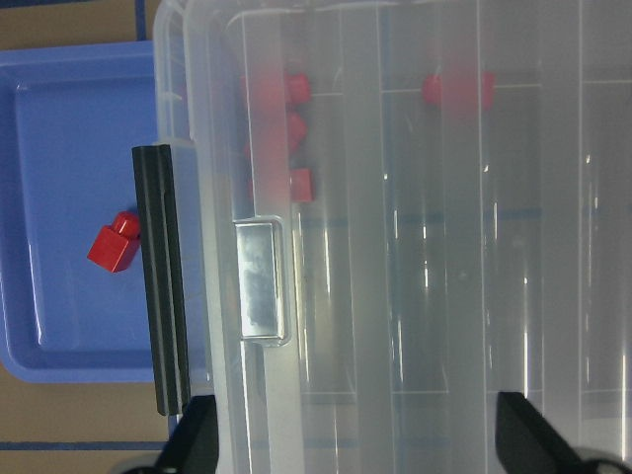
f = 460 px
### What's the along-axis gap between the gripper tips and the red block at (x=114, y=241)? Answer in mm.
291 mm

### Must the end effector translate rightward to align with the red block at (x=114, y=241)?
no

